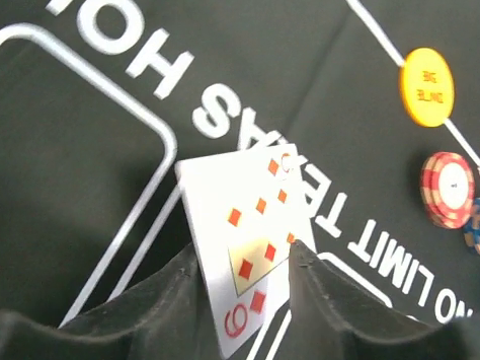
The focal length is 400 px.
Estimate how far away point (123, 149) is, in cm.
14.9
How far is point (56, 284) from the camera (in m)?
0.136
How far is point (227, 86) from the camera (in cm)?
17.4
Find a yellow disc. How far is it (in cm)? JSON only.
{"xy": [426, 78], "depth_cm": 24.6}
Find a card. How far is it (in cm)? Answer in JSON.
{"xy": [244, 202], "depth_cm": 14.5}
